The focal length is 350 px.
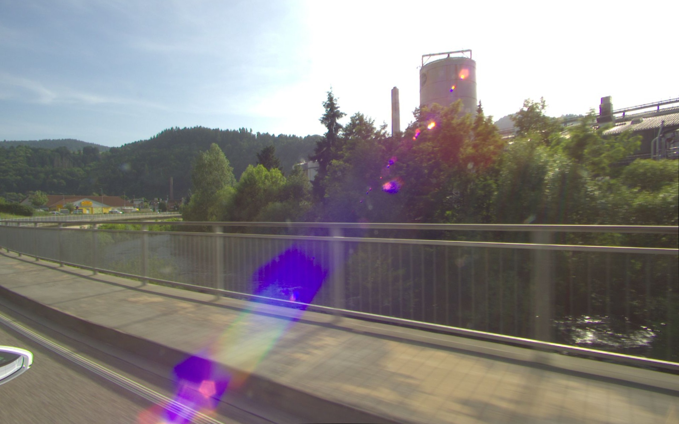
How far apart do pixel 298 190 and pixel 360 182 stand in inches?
547

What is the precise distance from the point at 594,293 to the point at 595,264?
17.8 ft

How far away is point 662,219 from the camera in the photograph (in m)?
15.2

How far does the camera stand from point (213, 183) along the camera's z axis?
5303 centimetres

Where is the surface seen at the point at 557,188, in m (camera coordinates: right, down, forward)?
(12.52, -1.68, 20.02)

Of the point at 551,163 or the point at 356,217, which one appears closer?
the point at 551,163

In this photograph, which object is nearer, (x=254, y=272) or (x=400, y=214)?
(x=254, y=272)

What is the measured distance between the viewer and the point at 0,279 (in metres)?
7.52

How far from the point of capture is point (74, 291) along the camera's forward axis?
633 cm

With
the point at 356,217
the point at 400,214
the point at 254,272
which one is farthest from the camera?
the point at 356,217

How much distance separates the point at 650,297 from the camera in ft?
59.2

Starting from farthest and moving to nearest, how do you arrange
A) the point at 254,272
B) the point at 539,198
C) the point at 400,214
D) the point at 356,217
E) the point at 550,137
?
the point at 550,137 → the point at 356,217 → the point at 400,214 → the point at 539,198 → the point at 254,272

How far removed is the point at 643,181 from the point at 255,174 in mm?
35384

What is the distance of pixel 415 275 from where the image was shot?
91.1 feet

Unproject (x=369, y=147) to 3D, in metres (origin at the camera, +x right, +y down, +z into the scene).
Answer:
(2.37, -5.46, 27.76)

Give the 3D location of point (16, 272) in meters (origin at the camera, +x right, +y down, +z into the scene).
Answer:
(-7.80, 1.25, 8.37)

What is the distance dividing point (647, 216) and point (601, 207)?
2.25m

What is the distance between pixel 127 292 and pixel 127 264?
3.52ft

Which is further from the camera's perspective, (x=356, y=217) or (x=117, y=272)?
(x=356, y=217)

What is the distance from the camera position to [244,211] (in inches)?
1745

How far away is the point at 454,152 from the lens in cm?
2270

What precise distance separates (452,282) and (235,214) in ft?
84.9

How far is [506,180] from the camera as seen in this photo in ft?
69.4
